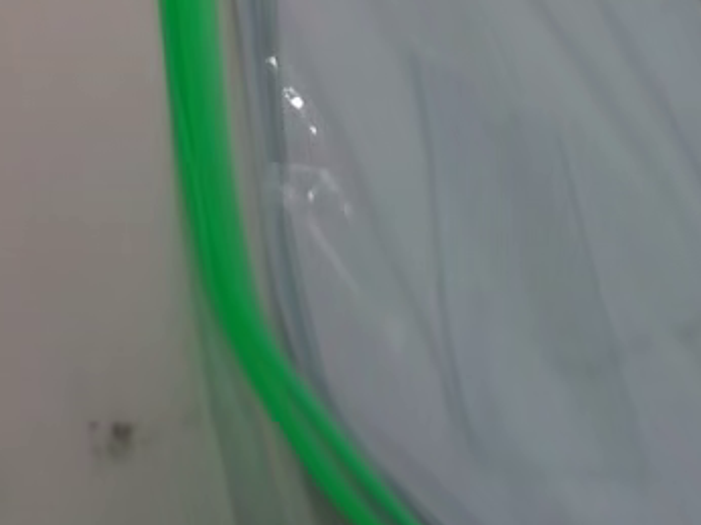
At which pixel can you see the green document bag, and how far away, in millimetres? x=552, y=278, 277 millimeters
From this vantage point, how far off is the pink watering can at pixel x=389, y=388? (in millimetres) I can't see the pink watering can here.
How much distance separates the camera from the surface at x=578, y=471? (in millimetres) The depth is 258 millimeters.
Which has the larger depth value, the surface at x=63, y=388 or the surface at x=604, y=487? The surface at x=604, y=487 lies farther out.
